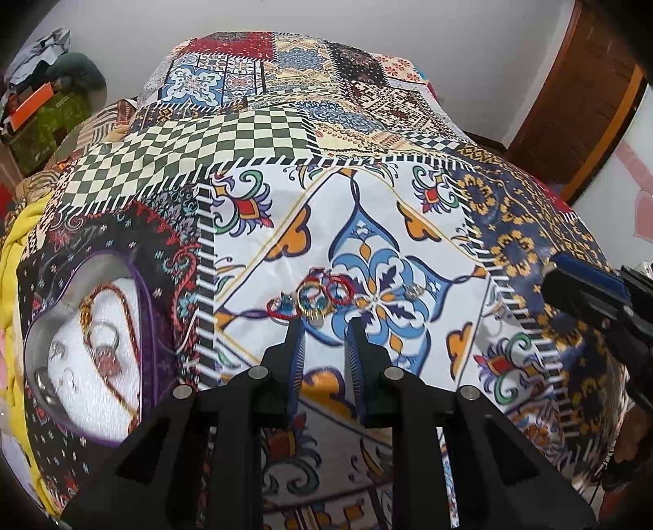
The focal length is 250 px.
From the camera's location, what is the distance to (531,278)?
5.65 inches

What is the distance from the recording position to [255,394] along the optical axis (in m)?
0.07

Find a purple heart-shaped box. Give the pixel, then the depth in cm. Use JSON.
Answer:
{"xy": [150, 326], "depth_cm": 8.8}

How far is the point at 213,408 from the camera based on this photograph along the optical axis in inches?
2.43

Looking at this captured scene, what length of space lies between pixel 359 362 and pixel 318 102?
1.054ft

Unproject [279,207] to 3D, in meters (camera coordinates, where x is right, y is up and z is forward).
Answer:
(-0.030, 0.034, 0.151)

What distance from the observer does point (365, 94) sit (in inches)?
18.41

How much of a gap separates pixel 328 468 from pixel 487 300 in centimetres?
14.9

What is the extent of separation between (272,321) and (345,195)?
0.293 feet

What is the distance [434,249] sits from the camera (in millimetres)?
169

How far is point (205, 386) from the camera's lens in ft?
0.33

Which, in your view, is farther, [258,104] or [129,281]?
[258,104]

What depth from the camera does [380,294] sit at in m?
0.15

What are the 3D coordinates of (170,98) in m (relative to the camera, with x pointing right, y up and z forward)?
(-0.275, 0.287, 0.304)

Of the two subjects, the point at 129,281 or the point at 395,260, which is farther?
the point at 395,260

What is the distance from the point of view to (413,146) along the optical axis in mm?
221

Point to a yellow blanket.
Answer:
[16,253]

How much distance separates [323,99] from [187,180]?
9.70 inches

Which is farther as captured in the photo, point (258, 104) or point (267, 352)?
point (258, 104)
